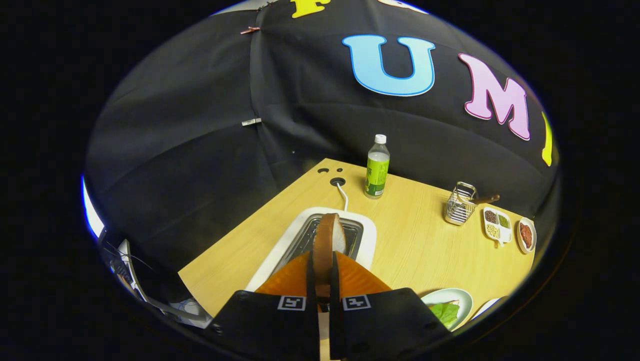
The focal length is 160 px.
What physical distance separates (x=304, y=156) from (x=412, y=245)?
0.690 meters

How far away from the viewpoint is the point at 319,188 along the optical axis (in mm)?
562

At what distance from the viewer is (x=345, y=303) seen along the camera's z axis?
61 millimetres

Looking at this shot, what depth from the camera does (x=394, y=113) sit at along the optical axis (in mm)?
485

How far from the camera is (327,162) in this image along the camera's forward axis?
0.739 m

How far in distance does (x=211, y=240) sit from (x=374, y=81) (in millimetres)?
1079

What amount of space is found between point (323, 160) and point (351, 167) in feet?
0.473

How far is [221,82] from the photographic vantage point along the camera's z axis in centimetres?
46.0

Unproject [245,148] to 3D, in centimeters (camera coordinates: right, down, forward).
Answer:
(-38.0, -21.1, 70.3)

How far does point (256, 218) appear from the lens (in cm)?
45.5

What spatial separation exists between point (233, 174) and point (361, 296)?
78.2 cm

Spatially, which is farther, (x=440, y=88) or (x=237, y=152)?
(x=237, y=152)

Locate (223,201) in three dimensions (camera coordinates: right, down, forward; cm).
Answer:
(-48.2, 7.8, 68.3)

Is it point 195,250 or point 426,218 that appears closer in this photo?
point 426,218

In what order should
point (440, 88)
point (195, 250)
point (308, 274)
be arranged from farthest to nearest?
point (195, 250) → point (440, 88) → point (308, 274)

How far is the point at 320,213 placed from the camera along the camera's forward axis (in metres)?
0.236

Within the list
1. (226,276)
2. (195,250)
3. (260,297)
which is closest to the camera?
(260,297)

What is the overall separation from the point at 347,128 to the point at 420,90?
342mm

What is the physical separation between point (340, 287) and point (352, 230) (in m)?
0.124

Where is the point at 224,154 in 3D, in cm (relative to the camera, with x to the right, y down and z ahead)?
(-44.7, -16.6, 62.5)

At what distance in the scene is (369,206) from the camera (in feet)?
1.518

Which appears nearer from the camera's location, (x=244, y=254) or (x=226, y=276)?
(x=226, y=276)

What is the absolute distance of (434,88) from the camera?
344 millimetres
